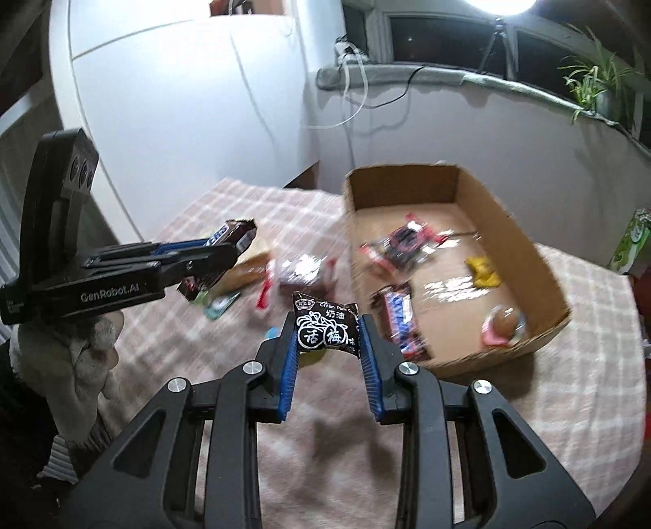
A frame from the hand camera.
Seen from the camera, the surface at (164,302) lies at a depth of 26.1 centimeters.
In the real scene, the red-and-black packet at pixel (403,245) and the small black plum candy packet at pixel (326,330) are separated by 16.2 centimeters, point to point.
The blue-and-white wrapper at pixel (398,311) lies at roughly 19.2 centimeters from the camera.
